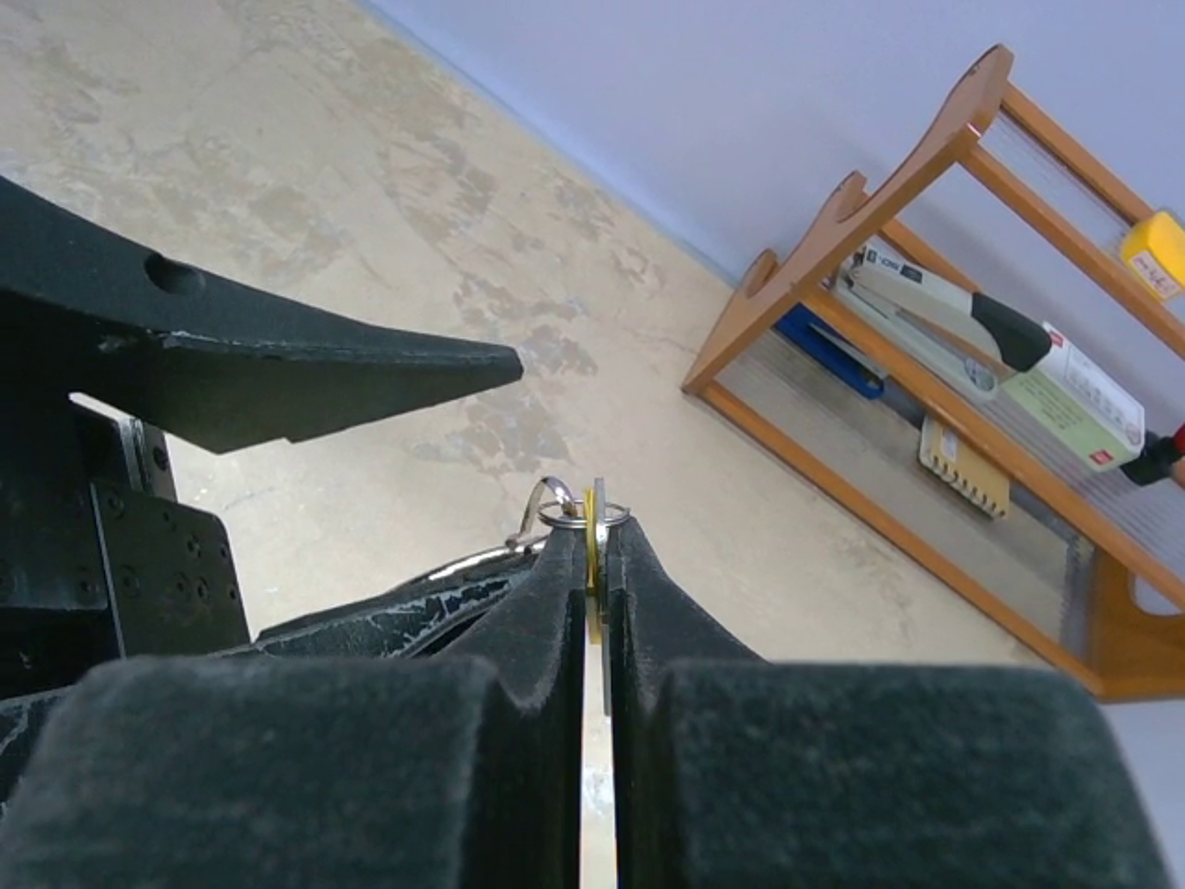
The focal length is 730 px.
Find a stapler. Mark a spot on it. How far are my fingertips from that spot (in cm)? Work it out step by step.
Where the fingertips would meet: at (599, 531), depth ≈ 15.0 cm
Stapler: at (972, 341), depth ≈ 50.3 cm
Ahead = object depth - fingertip depth = 50.3 - 15.0 = 35.3 cm
Right of the fingertips ≈ 25.8 cm
Down from the fingertips ≈ -9.4 cm
Straight-line distance = √(ahead² + right² + down²) = √(35.3² + 25.8² + (-9.4)²) = 44.7 cm
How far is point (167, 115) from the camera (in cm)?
53.2
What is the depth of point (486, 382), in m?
0.175
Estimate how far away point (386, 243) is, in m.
0.563
